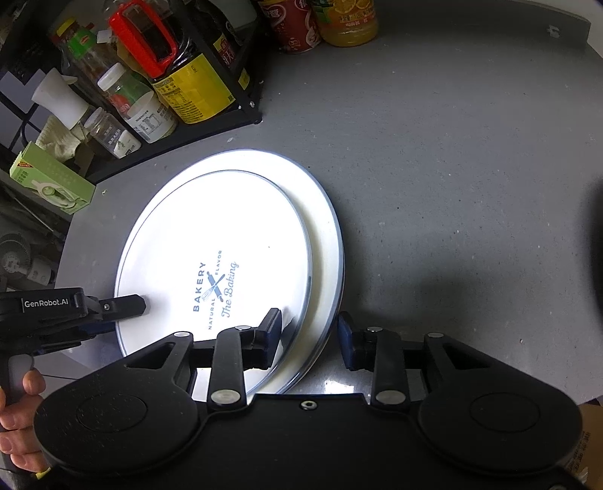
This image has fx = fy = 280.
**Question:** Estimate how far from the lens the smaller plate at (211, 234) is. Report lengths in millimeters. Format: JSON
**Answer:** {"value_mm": 187}

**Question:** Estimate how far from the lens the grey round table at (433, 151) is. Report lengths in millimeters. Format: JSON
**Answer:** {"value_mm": 203}

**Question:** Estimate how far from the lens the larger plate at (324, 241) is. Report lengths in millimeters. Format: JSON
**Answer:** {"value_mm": 151}

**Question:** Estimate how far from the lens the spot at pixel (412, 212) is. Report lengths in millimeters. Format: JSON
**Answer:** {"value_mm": 193}

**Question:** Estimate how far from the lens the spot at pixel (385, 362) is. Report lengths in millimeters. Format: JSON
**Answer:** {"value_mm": 73}

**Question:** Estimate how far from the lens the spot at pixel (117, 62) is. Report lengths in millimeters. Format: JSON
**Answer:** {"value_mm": 215}

